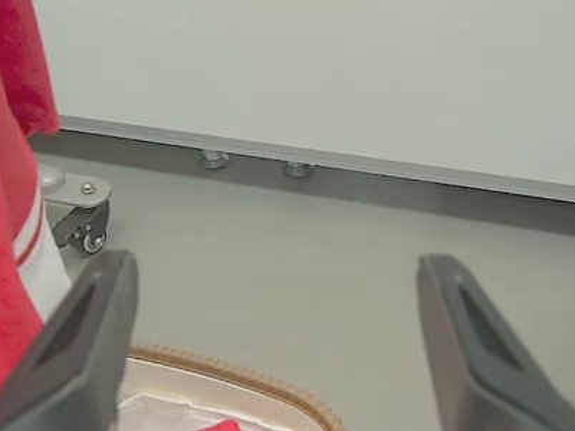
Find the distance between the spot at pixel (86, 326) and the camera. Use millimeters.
92 mm

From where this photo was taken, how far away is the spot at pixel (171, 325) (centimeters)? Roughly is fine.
70 cm

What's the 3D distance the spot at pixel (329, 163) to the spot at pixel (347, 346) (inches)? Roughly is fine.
9 in

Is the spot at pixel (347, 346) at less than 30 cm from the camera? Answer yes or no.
no

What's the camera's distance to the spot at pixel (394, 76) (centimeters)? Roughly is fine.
70 cm

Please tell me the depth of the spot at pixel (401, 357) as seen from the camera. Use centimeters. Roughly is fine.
66 cm

